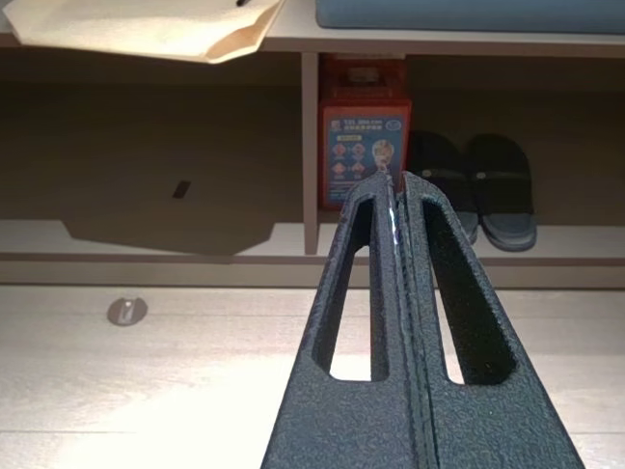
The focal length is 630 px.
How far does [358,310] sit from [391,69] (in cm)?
38.0

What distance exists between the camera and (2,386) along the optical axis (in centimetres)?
87.3

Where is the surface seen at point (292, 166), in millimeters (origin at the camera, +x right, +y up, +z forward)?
(-34, 121, 1107)

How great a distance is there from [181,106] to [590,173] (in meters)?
0.78

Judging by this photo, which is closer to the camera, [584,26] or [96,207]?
[584,26]

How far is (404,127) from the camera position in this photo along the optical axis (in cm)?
92.8

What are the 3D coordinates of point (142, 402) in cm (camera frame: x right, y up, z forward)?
(-22.7, -22.5, 85.3)

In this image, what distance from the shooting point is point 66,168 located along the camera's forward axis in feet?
3.62

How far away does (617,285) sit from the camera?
98.3cm

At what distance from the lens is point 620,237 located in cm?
97.8

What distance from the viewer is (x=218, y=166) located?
110.6 centimetres

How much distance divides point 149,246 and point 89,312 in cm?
13.3

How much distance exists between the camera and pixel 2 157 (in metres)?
1.12

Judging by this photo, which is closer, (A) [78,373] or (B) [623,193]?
(A) [78,373]

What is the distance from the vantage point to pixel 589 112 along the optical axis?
1231 millimetres

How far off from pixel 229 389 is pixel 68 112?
67.3cm

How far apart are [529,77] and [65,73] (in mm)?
952

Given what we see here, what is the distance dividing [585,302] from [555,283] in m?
0.06

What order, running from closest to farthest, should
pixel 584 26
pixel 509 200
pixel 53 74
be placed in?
pixel 584 26 < pixel 509 200 < pixel 53 74

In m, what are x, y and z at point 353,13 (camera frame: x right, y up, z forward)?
(0.048, 0.257, 0.723)

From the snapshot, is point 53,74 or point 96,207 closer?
point 96,207

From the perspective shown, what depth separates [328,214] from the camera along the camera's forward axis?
101.0cm

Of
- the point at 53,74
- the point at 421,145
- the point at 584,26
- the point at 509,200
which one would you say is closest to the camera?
the point at 584,26
